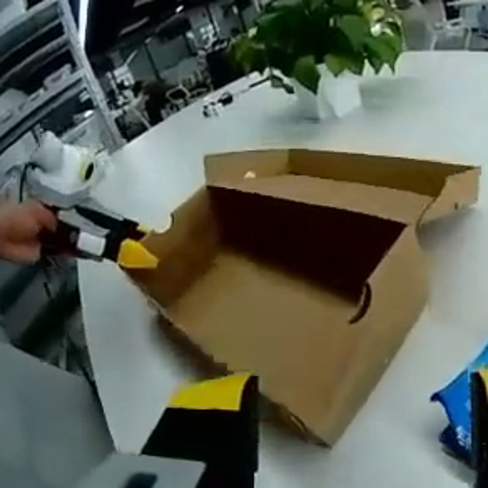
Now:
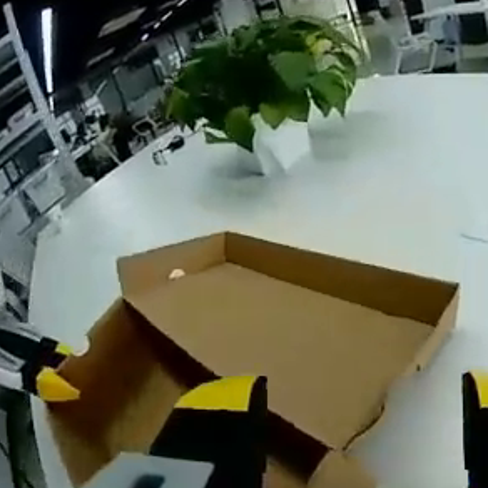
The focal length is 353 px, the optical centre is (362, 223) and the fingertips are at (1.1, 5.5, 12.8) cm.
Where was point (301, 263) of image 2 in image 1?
[355, 165]
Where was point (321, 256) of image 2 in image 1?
[371, 157]
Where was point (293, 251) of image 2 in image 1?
[349, 156]
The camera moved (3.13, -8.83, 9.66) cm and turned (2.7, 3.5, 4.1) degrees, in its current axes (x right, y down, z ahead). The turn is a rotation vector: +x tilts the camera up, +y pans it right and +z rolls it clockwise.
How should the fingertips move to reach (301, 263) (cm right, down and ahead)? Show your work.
Same point in image 1: (355, 165)
Lens distortion: small
With the camera's turn undone = (355, 165) rotated by (-2.7, -3.5, -4.1) degrees = (330, 183)
Shift in y = 183 - 263 = -80 px
Pixels from centre = 183 - 223 = -40 px
Depth = (focal length × move down - pixels from centre × move ahead) / shift = (353 × (-8.83) - (-40) × 9.66) / (-80) = (-3116.99 - (-386.4)) / (-80) = -2730.59 / (-80) = 34.1 cm
Right of the camera = (x - centre x) × depth / focal length = (301 - 362) × 34.1 / 353 = -5.9 cm
Down from the camera = (y - centre y) × depth / focal length = (263 - 223) × 34.1 / 353 = 3.9 cm
Offset = (right, down, depth) - fingertips = (-5.9, 3.9, 34.1) - (1.1, 5.5, 12.8) = (-7.0, -1.6, 21.3) cm
Between the fingers? no
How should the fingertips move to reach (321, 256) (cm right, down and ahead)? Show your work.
Same point in image 1: (371, 157)
Lens distortion: small
With the camera's turn undone = (371, 157) rotated by (-2.7, -3.5, -4.1) degrees = (345, 174)
Shift in y = 174 - 256 = -82 px
Pixels from centre = 174 - 223 = -49 px
Depth = (focal length × move down - pixels from centre × move ahead) / shift = (353 × (-8.83) - (-49) × 9.66) / (-82) = (-3116.99 - (-473.34)) / (-82) = -2643.65 / (-82) = 32.2 cm
Right of the camera = (x - centre x) × depth / focal length = (321 - 362) × 32.2 / 353 = -3.7 cm
Down from the camera = (y - centre y) × depth / focal length = (256 - 223) × 32.2 / 353 = 3.0 cm
Offset = (right, down, depth) - fingertips = (-3.7, 3.0, 32.2) - (1.1, 5.5, 12.8) = (-4.8, -2.5, 19.4) cm
Between the fingers? no
